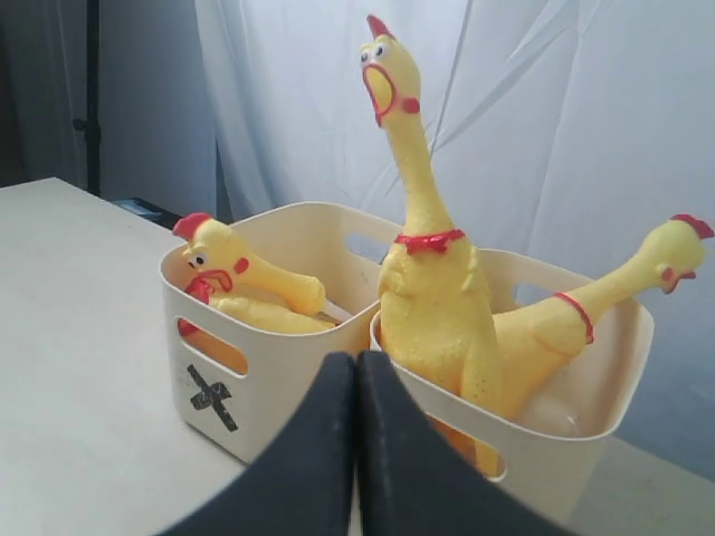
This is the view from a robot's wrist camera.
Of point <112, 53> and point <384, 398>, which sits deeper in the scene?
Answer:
Point <112, 53>
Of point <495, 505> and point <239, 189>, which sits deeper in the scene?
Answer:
Point <239, 189>
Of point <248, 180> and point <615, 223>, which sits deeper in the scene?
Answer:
Point <248, 180>
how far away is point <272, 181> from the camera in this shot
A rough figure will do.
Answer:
99 cm
